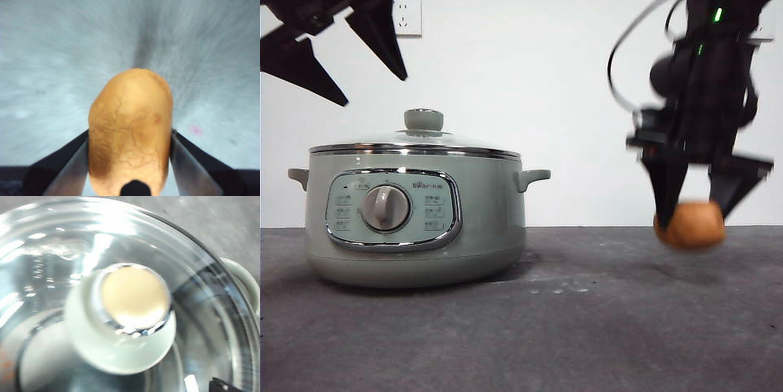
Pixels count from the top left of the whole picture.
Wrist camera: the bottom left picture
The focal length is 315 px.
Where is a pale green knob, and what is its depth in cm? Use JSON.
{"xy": [135, 301], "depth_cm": 17.1}
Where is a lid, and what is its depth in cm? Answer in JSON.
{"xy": [85, 347], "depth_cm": 18.0}
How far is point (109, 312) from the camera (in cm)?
16.6
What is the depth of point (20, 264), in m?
0.254
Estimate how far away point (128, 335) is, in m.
0.166
